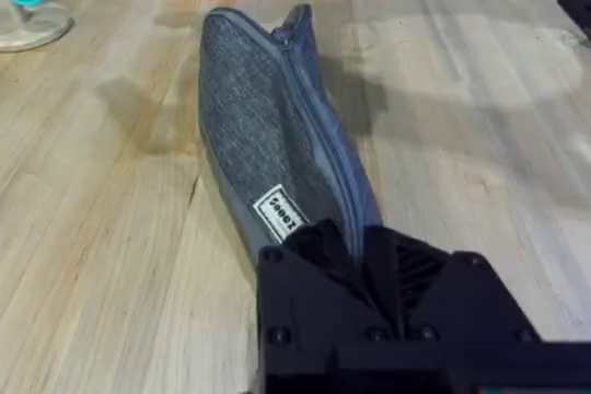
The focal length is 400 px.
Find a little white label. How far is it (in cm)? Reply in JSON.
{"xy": [285, 215], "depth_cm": 22.3}
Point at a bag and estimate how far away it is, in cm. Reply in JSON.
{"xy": [280, 164], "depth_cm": 23.1}
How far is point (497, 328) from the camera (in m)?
0.106
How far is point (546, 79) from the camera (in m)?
0.374
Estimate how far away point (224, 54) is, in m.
0.268
